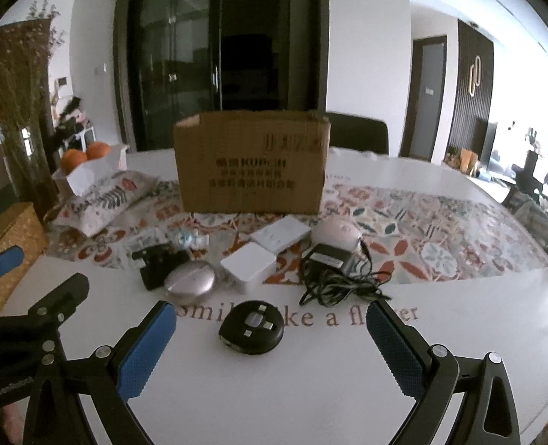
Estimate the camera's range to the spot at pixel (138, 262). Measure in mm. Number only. 280
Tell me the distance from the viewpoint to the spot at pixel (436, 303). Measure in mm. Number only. 227
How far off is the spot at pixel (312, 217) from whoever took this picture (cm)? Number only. 37.9
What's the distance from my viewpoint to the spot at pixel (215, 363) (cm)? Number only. 17.7
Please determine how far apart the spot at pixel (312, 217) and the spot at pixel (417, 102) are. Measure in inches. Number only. 154.9
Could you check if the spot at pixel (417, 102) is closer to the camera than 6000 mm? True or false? True.
